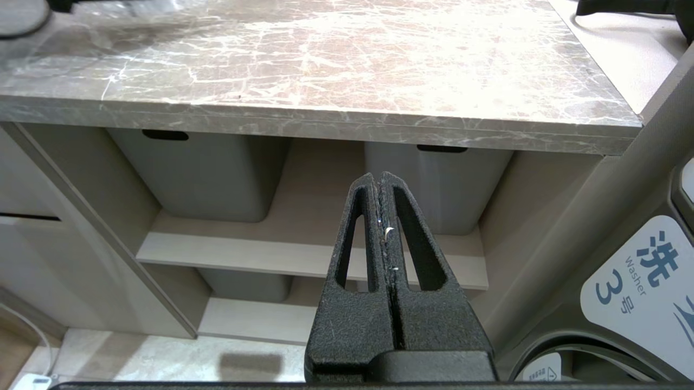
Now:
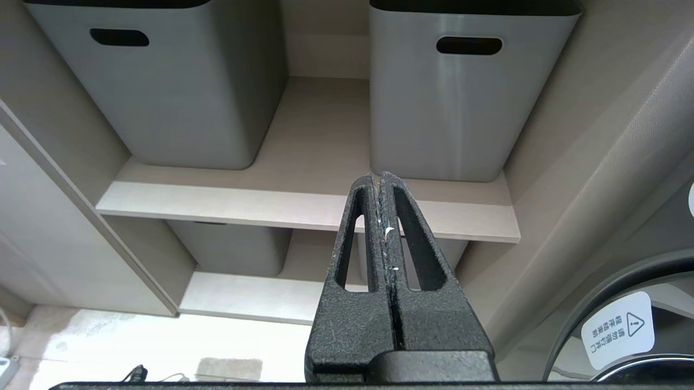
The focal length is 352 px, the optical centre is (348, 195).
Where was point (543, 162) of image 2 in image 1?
[504, 229]
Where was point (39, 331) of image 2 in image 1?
[74, 351]
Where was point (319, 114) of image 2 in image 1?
[322, 167]
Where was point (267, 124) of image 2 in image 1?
[277, 179]
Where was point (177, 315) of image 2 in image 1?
[195, 337]
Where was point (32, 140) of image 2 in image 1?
[93, 211]
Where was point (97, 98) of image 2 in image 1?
[140, 171]
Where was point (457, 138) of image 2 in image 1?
[437, 205]
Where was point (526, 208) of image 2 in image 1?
[493, 262]
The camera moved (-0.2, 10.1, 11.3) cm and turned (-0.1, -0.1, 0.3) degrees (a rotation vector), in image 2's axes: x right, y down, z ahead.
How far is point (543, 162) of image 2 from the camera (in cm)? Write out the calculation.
In image 1: (504, 229)
Lens distortion: small
Without the rotation = (504, 229) rotated by (0.1, 0.1, -0.3) degrees = (505, 228)
Disparity in y = 228 - 162 = 66 px
Pixels from centre = 228 - 195 = 33 px
Depth = (focal length * move down - pixels from centre * move ahead) / disparity = (352 * 10.1 - 33 * 11.3) / 66 = (3555.2 - 372.9) / 66 = 3182.3 / 66 = 48.2 cm
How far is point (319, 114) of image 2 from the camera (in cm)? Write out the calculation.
In image 1: (322, 167)
Lens distortion: small
Without the rotation = (322, 167) rotated by (0.1, 0.1, -0.3) degrees = (322, 167)
Disparity in y = 167 - 114 = 53 px
Pixels from centre = 167 - 195 = -28 px
Depth = (focal length * move down - pixels from centre * move ahead) / disparity = (352 * 10.1 - (-28) * 11.3) / 53 = (3555.2 - (-316.4)) / 53 = 3871.6 / 53 = 73.0 cm
